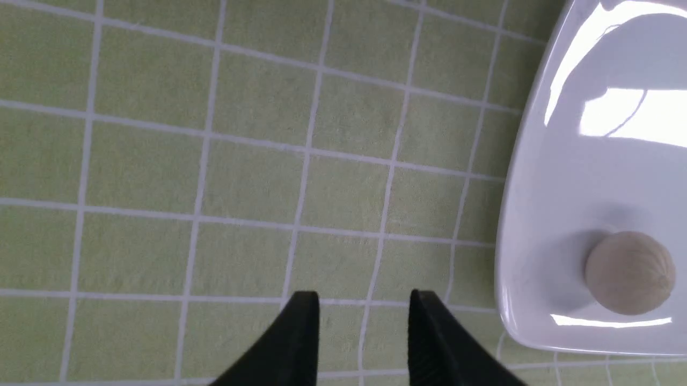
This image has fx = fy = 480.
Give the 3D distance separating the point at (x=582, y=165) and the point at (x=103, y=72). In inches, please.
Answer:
10.3
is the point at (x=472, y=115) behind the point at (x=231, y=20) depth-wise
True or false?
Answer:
true
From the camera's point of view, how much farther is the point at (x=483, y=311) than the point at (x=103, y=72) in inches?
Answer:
3.7
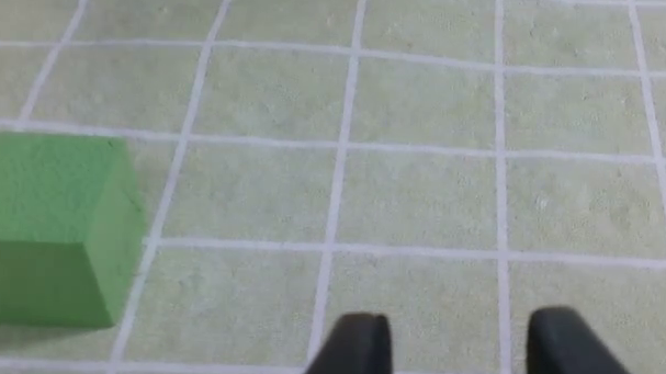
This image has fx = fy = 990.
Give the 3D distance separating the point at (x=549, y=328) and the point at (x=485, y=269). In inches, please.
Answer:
6.5
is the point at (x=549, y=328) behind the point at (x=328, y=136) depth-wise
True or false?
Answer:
false
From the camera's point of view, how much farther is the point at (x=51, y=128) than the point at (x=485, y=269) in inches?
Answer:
1.6
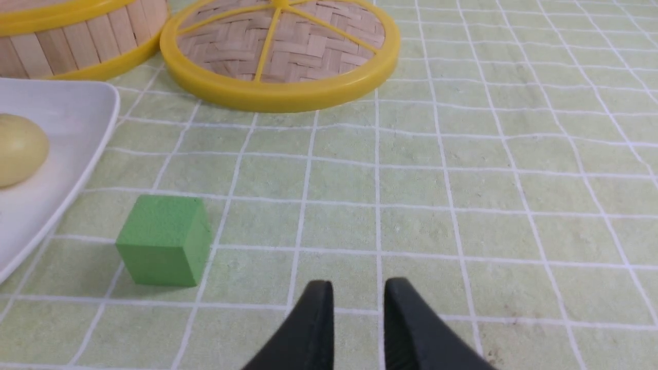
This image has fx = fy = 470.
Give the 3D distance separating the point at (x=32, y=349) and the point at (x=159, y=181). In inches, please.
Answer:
4.9
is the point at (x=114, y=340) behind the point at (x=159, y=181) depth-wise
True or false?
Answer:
false
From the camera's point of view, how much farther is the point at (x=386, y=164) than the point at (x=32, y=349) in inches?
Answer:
4.3
